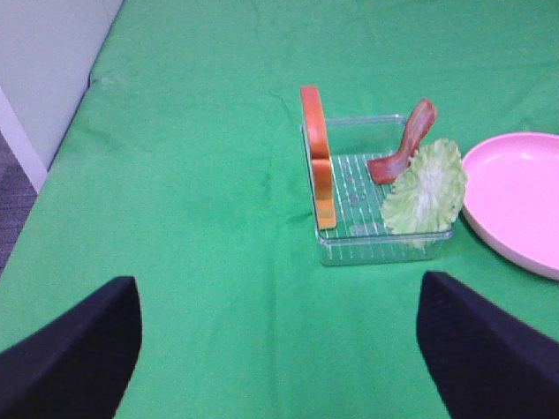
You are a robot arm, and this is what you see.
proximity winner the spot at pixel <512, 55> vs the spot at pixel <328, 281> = spot at pixel <328, 281>
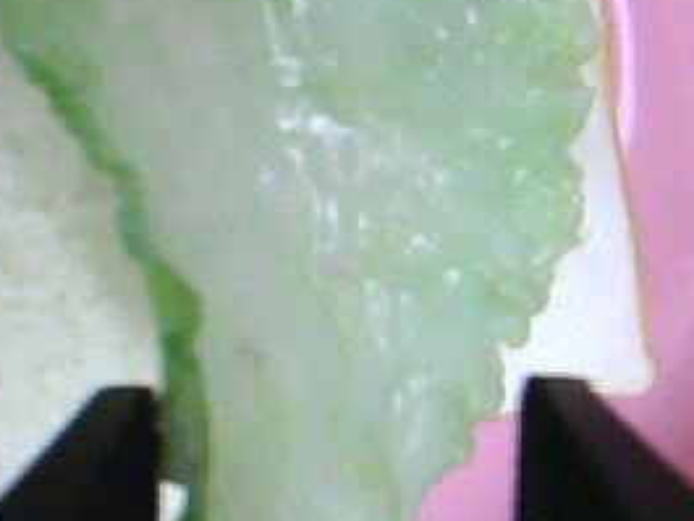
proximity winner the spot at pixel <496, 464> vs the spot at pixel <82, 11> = spot at pixel <82, 11>
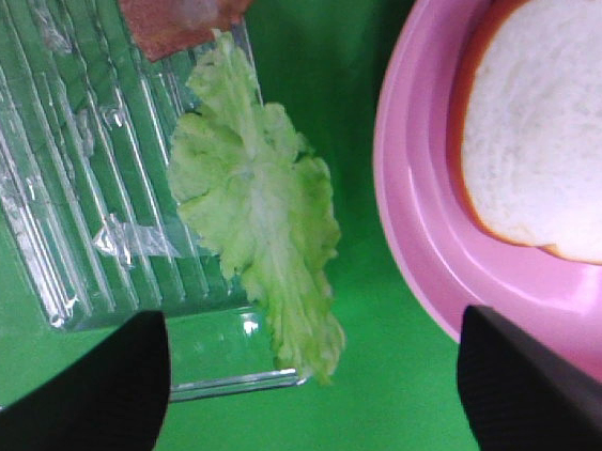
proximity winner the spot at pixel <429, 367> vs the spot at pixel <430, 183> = spot at pixel <430, 183>
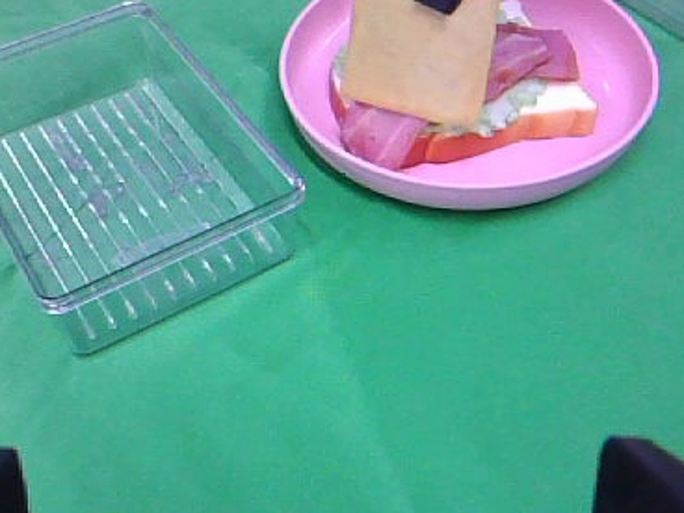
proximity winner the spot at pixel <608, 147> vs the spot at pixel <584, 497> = spot at pixel <584, 497>
